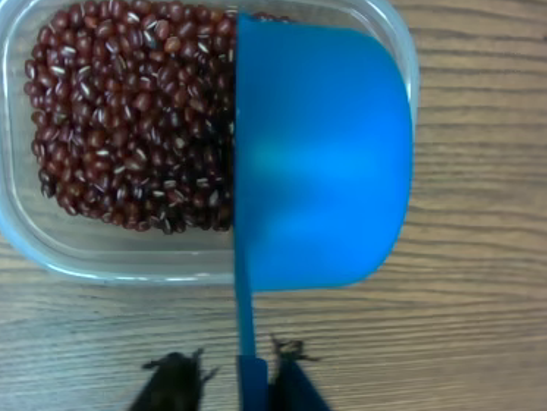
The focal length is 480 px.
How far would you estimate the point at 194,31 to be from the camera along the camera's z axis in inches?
7.03

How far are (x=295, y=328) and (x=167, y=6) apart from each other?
19.1cm

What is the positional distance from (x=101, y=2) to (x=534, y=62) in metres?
0.233

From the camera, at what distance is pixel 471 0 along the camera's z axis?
0.255m

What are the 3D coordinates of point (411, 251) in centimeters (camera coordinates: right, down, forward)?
(8.1, 2.7, 28.9)

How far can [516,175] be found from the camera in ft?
0.958

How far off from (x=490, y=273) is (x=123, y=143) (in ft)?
0.789

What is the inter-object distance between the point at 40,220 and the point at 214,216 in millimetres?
69

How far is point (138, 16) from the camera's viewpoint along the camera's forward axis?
0.172 m

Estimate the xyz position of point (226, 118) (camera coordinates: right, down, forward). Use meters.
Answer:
(-0.019, -0.035, 0.190)

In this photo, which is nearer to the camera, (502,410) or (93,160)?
(93,160)

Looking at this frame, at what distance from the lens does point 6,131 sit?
15.6cm

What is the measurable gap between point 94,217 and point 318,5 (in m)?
0.123

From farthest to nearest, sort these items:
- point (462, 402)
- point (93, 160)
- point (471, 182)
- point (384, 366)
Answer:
point (462, 402) → point (384, 366) → point (471, 182) → point (93, 160)

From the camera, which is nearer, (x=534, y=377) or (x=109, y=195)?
(x=109, y=195)

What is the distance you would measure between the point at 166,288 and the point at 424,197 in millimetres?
155

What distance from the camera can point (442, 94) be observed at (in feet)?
0.873

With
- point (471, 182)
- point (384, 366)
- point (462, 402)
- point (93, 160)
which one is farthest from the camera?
point (462, 402)

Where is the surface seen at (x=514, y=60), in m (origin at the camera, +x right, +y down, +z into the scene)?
(0.133, -0.080, 0.271)

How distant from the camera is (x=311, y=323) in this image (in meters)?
0.286

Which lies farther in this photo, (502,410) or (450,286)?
(502,410)

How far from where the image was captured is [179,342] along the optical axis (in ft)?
0.883

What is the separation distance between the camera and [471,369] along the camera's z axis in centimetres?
32.6
